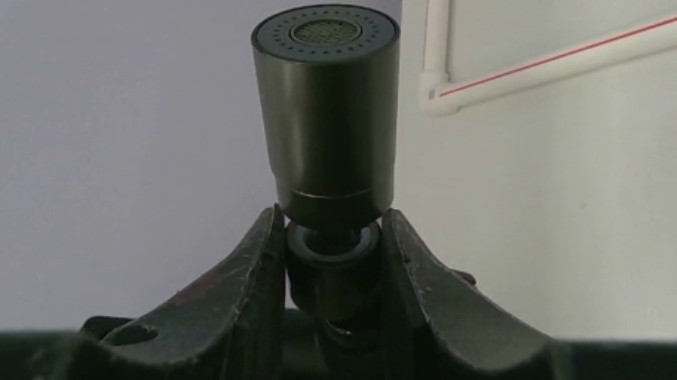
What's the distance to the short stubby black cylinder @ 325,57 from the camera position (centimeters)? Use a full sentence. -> The short stubby black cylinder @ 325,57 has a depth from the camera of 10.1 centimeters.
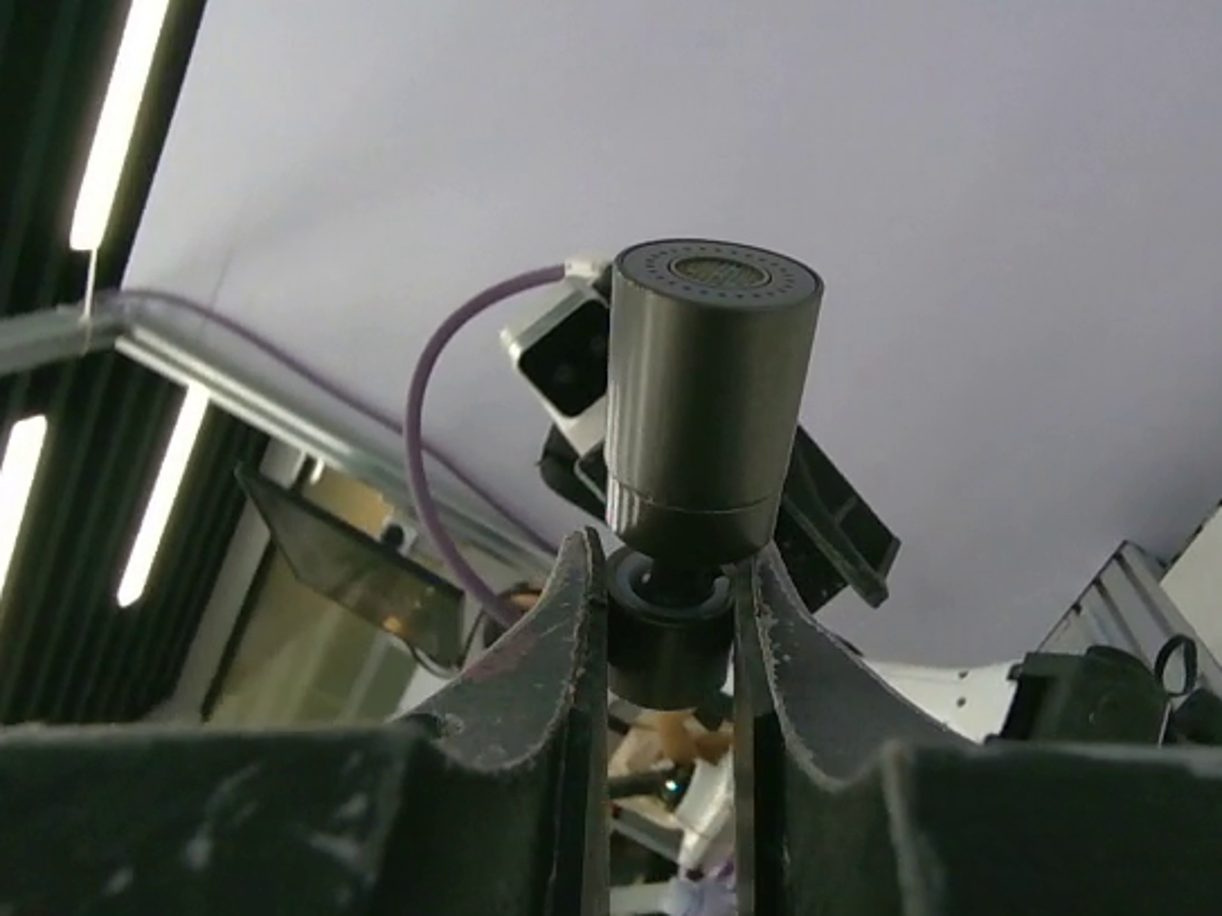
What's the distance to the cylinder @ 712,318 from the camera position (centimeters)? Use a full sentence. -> The cylinder @ 712,318 has a depth from the camera of 10.6 centimeters.
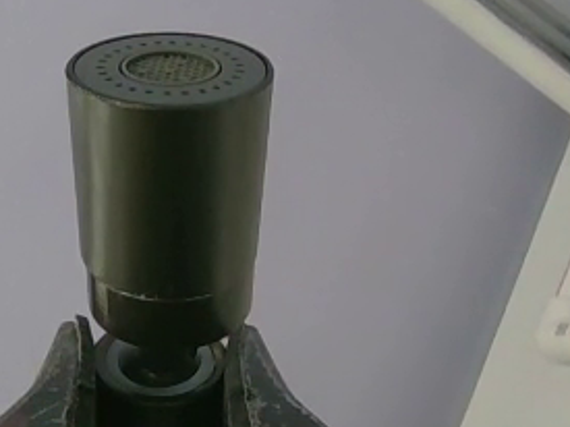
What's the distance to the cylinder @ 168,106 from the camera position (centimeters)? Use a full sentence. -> The cylinder @ 168,106 has a depth from the camera of 10.0 centimeters.
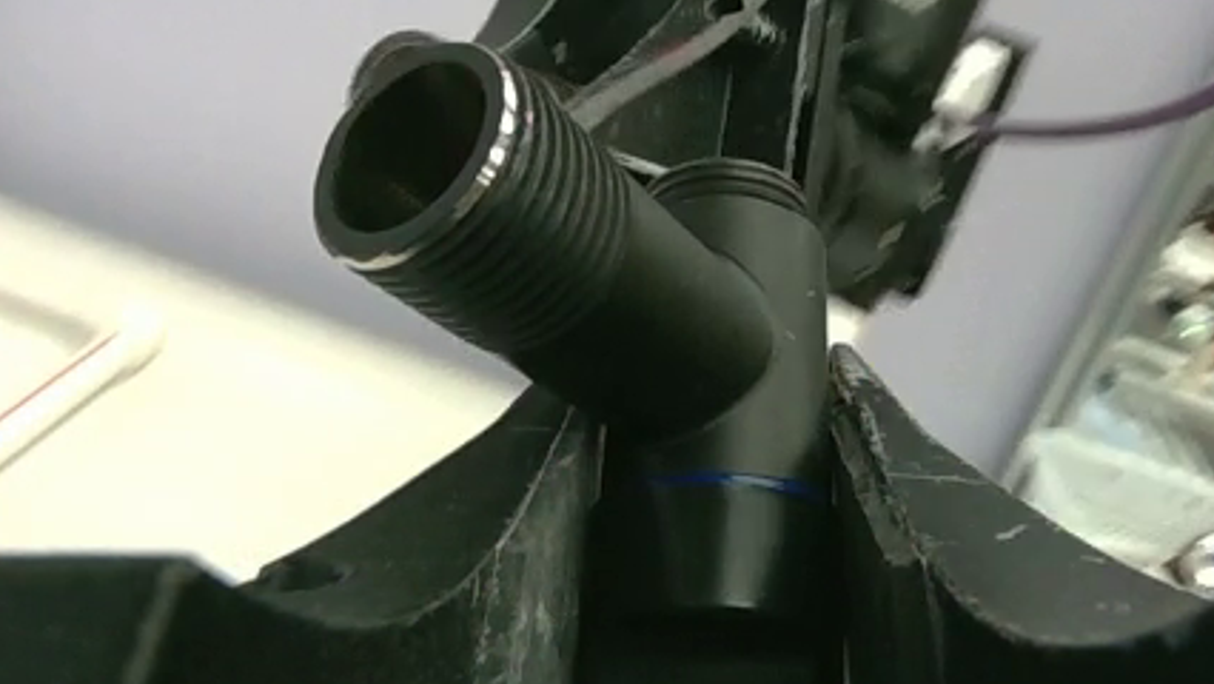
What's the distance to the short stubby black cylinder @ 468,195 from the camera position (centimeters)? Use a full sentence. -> The short stubby black cylinder @ 468,195 has a depth from the camera of 7.6 centimeters.
